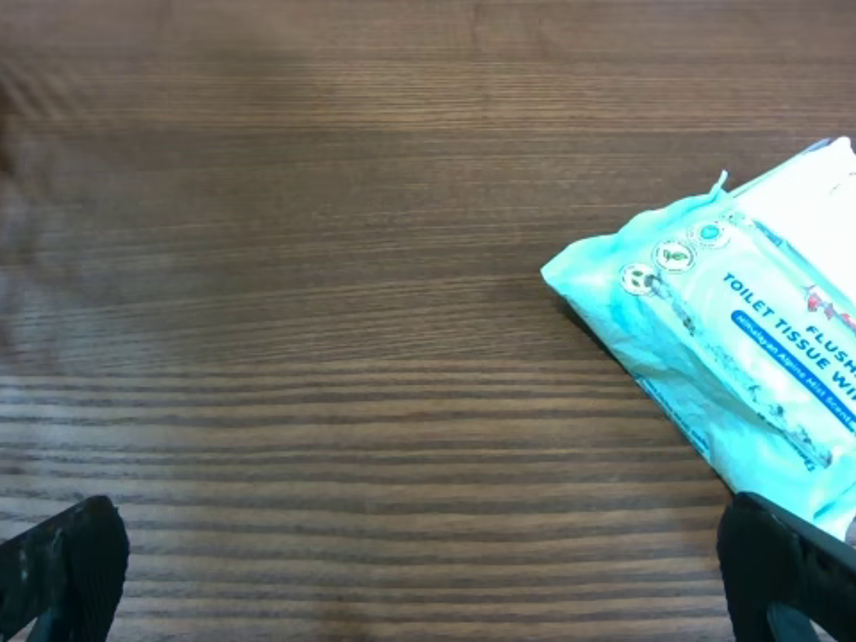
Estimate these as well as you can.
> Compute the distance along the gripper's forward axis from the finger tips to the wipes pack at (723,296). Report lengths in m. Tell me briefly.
0.104 metres ahead.
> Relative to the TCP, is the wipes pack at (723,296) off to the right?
yep
